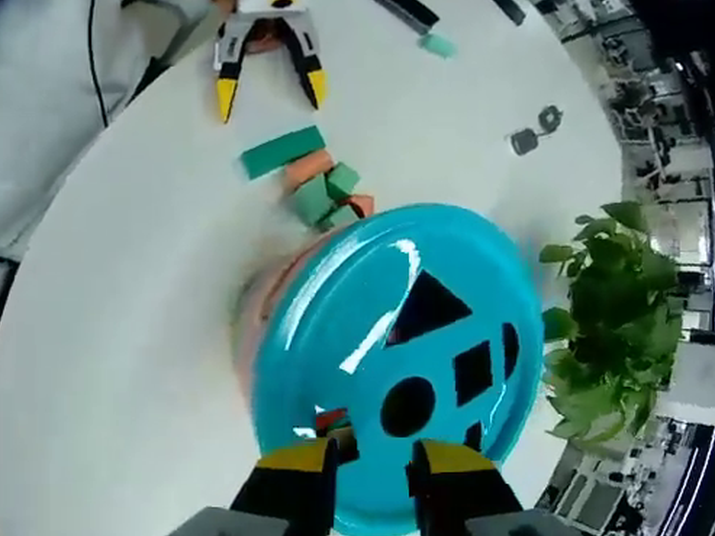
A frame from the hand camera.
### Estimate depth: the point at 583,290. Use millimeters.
330 millimeters.

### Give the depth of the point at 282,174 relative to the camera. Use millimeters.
It's roughly 314 millimeters from the lens.

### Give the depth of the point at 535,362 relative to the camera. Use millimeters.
I'd estimate 192 millimeters.

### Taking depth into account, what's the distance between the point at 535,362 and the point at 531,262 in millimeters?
That's roughly 387 millimeters.

